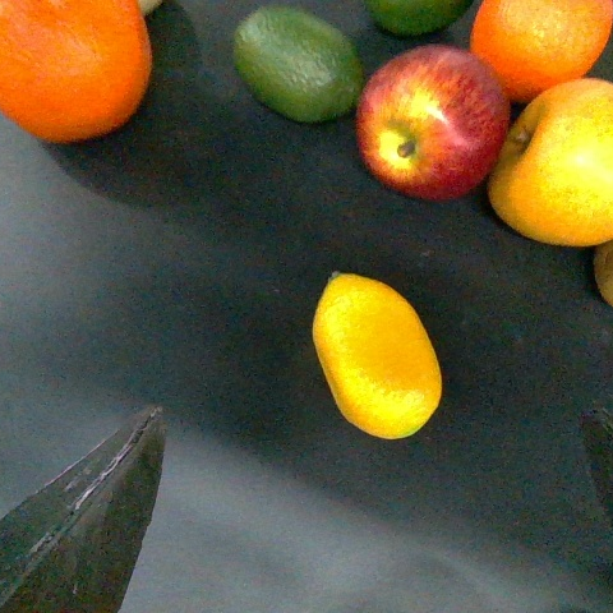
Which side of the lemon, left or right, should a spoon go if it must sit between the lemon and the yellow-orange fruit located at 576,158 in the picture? right
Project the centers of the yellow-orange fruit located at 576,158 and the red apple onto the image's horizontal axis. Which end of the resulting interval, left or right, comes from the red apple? left
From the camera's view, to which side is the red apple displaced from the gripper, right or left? right
